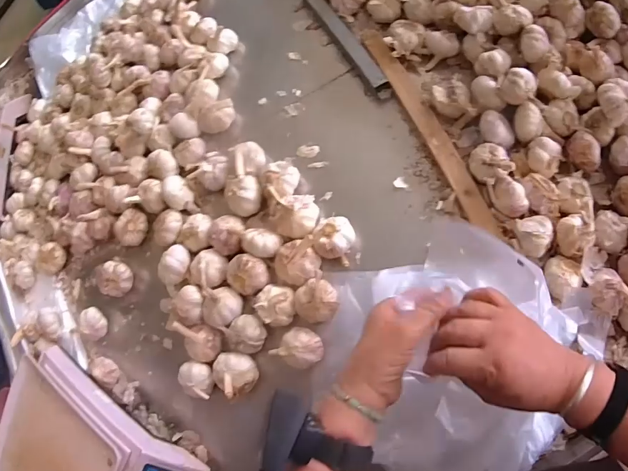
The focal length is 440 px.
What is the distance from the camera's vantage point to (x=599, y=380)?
0.289 m

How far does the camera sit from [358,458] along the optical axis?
32.6 centimetres

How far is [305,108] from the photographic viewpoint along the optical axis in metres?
0.620

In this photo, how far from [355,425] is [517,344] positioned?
0.478 feet

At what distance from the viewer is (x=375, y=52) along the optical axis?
591mm

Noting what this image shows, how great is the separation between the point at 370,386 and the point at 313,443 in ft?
0.217

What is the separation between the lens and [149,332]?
60.4 centimetres

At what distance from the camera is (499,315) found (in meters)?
0.326

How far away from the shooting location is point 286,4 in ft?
2.223

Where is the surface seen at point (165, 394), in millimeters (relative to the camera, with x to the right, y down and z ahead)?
(-215, 225, 573)

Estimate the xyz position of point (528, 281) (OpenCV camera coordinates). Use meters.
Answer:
(0.210, 0.042, 0.391)

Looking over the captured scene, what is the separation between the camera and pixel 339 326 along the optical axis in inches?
19.99

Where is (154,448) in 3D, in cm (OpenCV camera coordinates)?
(-20.5, 26.7, 48.2)

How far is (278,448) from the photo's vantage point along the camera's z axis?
313 millimetres
